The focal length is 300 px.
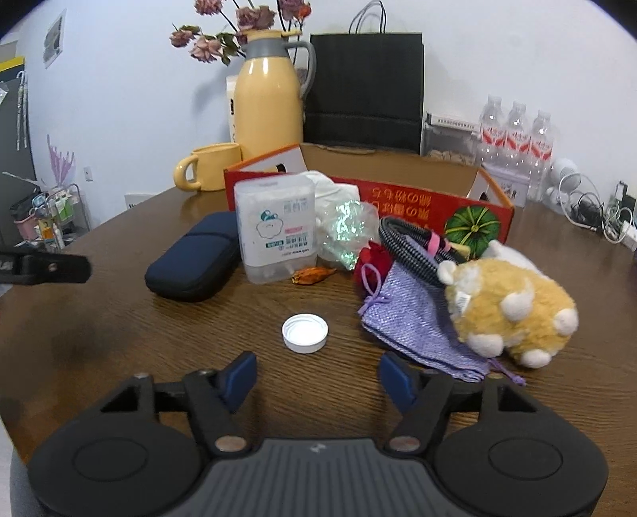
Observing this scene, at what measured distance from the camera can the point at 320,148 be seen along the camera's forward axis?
0.489 meters

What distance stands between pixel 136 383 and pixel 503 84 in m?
0.789

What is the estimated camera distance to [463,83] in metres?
0.502

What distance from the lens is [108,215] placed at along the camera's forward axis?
4.188 feet

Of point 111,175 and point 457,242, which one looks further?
point 111,175

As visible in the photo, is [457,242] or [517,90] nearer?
[457,242]

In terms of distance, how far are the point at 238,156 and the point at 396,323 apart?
0.461 metres

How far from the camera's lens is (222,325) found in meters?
0.210

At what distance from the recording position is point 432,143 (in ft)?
1.690

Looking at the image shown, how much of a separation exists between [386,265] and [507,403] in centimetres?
13.7

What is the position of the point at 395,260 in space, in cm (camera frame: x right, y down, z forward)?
(5.3, -1.8, 20.1)

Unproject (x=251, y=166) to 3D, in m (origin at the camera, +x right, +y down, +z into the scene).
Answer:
(-0.091, -0.163, 0.372)

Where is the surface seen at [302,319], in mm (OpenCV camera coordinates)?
(-11, 22, 203)

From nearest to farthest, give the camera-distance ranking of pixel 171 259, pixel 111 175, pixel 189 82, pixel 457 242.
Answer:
pixel 171 259 < pixel 457 242 < pixel 189 82 < pixel 111 175

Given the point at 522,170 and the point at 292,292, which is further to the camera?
the point at 522,170

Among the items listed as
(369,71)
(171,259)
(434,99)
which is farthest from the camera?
(434,99)

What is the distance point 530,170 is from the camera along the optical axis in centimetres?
50.5

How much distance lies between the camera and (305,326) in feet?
0.647

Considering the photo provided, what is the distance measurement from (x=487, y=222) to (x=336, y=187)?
154mm

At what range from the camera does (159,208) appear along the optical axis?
1.451 feet

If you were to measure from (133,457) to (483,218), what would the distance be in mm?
308

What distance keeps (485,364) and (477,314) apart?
0.043 m

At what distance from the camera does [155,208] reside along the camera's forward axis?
0.442 meters
